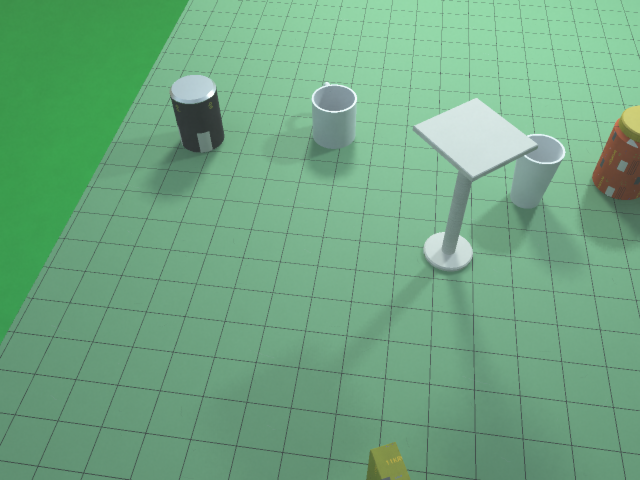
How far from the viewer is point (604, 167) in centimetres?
94.3

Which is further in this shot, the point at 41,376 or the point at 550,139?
the point at 550,139

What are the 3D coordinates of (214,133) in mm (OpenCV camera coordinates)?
(-175, -176, 1022)

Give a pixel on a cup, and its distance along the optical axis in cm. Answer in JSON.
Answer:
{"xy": [535, 172], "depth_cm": 88.5}

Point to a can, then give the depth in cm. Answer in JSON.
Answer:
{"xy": [197, 113], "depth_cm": 97.6}

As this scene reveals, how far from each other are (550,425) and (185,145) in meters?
0.70

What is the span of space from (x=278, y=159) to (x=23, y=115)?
1665 millimetres

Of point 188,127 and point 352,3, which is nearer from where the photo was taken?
point 188,127

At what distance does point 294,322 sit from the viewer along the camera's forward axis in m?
0.82

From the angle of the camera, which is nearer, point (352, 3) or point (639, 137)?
point (639, 137)

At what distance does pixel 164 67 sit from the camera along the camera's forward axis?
1206mm

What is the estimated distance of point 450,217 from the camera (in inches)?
32.75

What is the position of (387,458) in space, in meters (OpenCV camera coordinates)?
(0.067, 0.218, 0.616)

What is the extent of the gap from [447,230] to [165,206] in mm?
434

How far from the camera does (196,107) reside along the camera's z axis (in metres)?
0.97

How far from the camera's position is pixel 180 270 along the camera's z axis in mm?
883

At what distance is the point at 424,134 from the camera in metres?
0.73

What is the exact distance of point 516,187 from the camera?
36.72 inches

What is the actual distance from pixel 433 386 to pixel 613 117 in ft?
2.10
